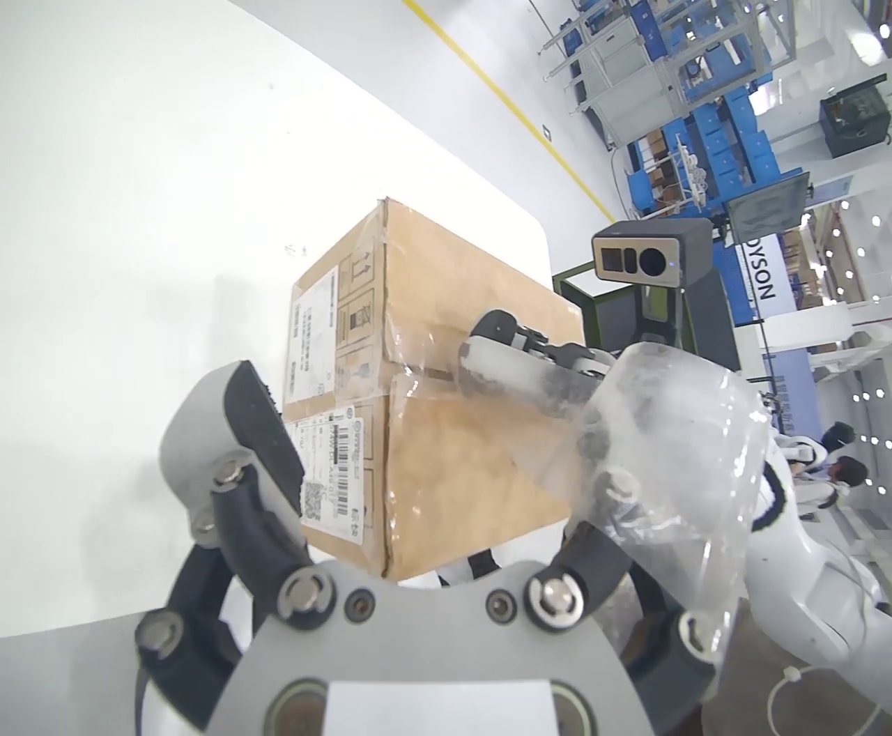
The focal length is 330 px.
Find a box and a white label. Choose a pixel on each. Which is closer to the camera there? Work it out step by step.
Box: pixel (407, 489), depth ≈ 19.7 cm
White label: pixel (314, 313), depth ≈ 28.4 cm
Compare the depths: 19.7 < 28.4
Closer: box
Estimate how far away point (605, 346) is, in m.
1.379
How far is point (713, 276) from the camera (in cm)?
130.6
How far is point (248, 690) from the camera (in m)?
0.050
